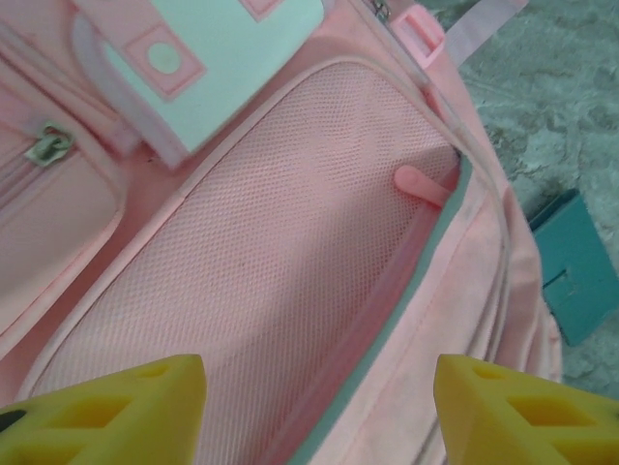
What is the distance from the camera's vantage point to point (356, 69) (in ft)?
0.623

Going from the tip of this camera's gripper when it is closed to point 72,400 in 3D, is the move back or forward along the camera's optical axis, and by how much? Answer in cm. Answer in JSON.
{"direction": "back", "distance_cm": 2.4}

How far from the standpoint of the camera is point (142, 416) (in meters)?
0.064

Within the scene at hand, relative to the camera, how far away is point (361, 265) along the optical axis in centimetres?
17.5

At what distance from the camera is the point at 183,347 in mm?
143

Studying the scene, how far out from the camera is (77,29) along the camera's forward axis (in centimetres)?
14.3

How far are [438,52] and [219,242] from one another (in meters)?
0.179

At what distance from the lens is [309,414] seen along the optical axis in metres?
0.147

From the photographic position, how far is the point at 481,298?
0.613 feet

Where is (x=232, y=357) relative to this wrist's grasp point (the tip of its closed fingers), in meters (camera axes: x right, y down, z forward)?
(-0.032, 0.015, 0.057)

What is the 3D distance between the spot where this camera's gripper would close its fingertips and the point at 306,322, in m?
0.068

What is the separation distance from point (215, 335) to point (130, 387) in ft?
0.251

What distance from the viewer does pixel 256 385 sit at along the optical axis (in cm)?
14.8

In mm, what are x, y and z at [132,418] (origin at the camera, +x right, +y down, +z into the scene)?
(-29, 31, 63)

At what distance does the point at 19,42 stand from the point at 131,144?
5.1 cm

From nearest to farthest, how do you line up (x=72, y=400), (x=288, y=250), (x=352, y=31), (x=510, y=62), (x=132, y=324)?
1. (x=72, y=400)
2. (x=132, y=324)
3. (x=288, y=250)
4. (x=352, y=31)
5. (x=510, y=62)

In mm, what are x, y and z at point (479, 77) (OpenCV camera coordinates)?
(136, -122, 298)

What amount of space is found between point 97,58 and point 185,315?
104 millimetres

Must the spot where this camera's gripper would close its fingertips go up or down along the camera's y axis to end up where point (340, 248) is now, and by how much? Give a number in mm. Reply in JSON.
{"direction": "up", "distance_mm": 27}

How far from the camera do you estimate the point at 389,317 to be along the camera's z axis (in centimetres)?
15.9

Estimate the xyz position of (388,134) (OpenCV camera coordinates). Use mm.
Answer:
(41, -50, 192)

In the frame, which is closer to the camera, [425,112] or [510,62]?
[425,112]

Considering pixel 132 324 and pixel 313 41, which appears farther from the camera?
pixel 313 41

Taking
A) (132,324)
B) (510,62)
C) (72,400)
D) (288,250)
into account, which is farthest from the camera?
(510,62)

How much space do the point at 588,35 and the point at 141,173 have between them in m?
0.406

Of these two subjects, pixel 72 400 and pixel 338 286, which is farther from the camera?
pixel 338 286

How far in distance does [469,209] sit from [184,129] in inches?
5.42
